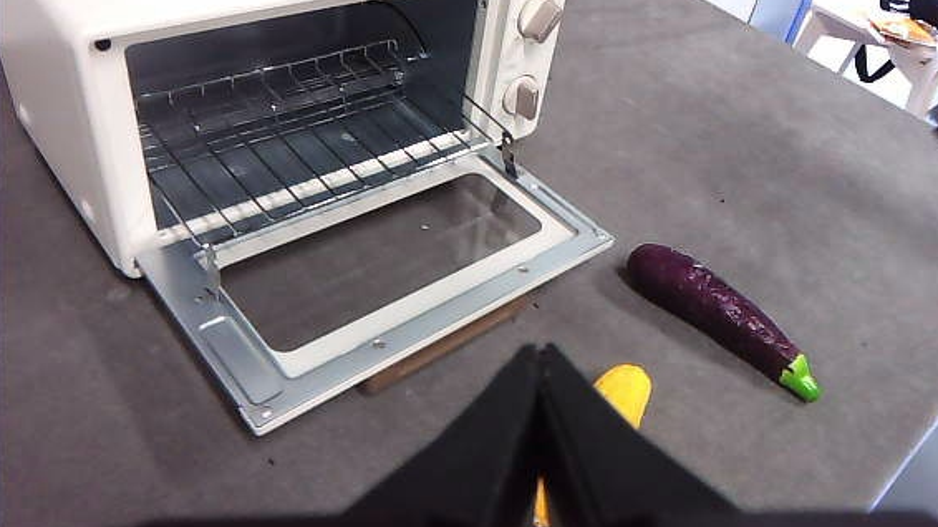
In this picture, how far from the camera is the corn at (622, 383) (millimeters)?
around 478 millimeters
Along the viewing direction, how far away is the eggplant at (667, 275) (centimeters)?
around 57.8 centimeters
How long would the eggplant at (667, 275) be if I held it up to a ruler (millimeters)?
around 157 millimeters
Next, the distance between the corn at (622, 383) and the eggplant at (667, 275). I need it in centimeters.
around 12.6 centimeters
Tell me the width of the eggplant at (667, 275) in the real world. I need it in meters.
around 0.038 meters
